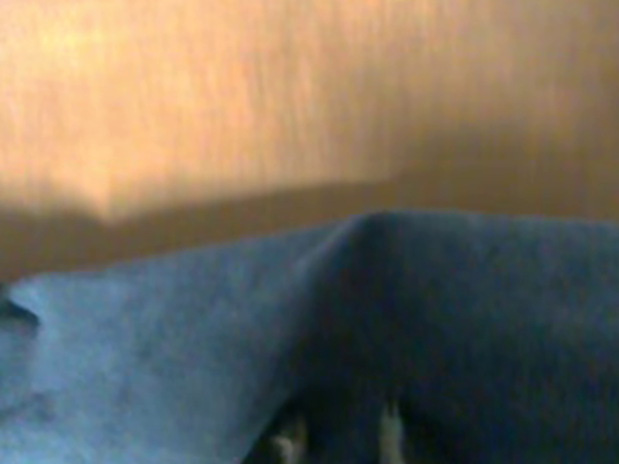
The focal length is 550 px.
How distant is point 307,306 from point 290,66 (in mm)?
45

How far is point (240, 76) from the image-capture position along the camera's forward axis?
10.7 centimetres

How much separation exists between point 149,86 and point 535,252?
8.0cm

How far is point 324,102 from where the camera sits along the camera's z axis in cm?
10.2

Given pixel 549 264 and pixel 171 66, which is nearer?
pixel 549 264

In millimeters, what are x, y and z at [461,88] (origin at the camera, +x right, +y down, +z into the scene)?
(27, -25, 95)

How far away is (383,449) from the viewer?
3.33 inches

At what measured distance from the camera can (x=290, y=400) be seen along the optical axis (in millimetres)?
100

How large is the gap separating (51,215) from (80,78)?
2.9 centimetres

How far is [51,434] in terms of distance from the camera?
11.3cm

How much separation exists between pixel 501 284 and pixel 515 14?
0.154 ft

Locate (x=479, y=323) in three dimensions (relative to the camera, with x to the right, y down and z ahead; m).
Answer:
(0.030, 0.016, 0.093)

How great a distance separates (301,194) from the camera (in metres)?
0.102

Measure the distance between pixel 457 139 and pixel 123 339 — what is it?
7.4 centimetres

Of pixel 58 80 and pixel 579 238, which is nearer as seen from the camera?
pixel 579 238

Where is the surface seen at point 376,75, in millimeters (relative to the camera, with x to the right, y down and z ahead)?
(12, -28, 99)

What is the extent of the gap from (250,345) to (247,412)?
13 mm

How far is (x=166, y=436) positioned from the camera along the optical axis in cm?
10.7

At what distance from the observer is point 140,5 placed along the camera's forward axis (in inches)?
4.49

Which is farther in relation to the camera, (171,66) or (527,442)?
(171,66)

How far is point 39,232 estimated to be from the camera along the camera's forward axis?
11.7 centimetres
